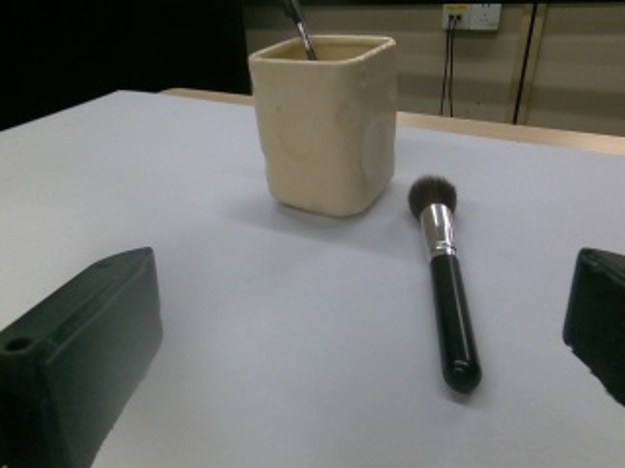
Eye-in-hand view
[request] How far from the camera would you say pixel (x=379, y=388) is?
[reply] The camera is 188 mm from pixel (x=379, y=388).
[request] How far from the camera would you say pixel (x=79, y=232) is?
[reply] The camera is 326 mm from pixel (x=79, y=232).
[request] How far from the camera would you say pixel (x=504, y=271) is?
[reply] The camera is 245 mm from pixel (x=504, y=271).
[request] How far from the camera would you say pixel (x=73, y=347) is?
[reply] The camera is 61 mm from pixel (x=73, y=347).
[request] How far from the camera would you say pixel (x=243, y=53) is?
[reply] The camera is 1412 mm from pixel (x=243, y=53).
